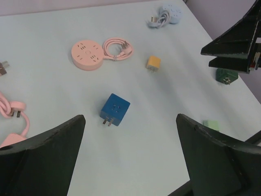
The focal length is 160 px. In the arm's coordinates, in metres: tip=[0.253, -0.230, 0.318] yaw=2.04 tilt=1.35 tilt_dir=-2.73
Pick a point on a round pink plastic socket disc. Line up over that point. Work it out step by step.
Round pink plastic socket disc: pixel (86, 55)
Going straight down, the gripper lands at: (103, 156)
Gap right in the picture ≈ -0.076 m
Gap up in the picture ≈ 0.296 m
Picture right, in the arm's axes = (cos(yaw), sin(yaw)) = (cos(2.04), sin(2.04)) = (-0.452, 0.892)
Picture up, in the arm's axes = (-sin(yaw), cos(yaw)) = (-0.892, -0.452)
Move = gap right × picture right + gap up × picture up = -0.076 × (-0.452, 0.892) + 0.296 × (-0.892, -0.452) = (-0.230, -0.202) m
Target = tip + move = (0.253, -0.230) + (-0.230, -0.202) = (0.023, -0.432) m
Distance to move = √((-0.230)² + (-0.202)²) = 0.306 m
Already lined up (within 0.02 m)? 0.306 ≥ 0.02, so no
